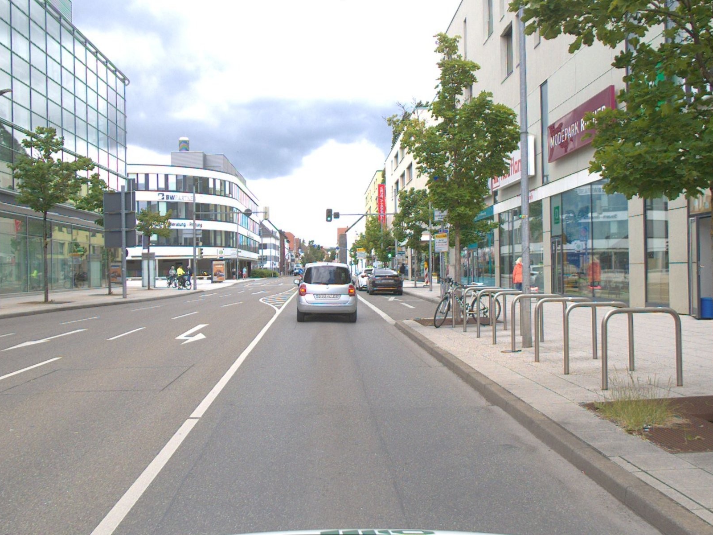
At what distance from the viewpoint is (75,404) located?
8.06 metres

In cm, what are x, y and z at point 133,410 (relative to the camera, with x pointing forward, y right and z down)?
(751, -234, 143)

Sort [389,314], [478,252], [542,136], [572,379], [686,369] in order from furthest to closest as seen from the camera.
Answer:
[478,252]
[542,136]
[389,314]
[572,379]
[686,369]

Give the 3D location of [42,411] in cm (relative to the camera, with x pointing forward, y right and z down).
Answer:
(760, -335, 146)

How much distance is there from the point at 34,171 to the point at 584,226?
24274 millimetres

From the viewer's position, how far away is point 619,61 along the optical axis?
6419mm

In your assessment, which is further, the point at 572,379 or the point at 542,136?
the point at 542,136

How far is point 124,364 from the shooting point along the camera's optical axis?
11.3 meters

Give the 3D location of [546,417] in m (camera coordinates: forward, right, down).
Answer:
(6.82, 1.78, 1.34)

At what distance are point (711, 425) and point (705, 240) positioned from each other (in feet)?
39.0

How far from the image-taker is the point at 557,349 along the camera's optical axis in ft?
38.4

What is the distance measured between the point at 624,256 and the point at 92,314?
18.3 metres

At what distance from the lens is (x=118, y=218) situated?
3757 centimetres

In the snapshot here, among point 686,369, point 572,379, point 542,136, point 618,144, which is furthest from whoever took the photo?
point 542,136

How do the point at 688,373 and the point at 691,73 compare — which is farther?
the point at 688,373

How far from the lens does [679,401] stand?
733 cm

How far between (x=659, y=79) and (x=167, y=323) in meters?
15.9

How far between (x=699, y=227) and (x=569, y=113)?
859 cm

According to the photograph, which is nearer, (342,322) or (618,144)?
(618,144)

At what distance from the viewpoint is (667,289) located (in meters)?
18.2

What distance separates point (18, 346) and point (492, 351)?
1009 cm

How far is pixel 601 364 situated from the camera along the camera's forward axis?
9.91m

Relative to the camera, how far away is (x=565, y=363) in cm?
1017
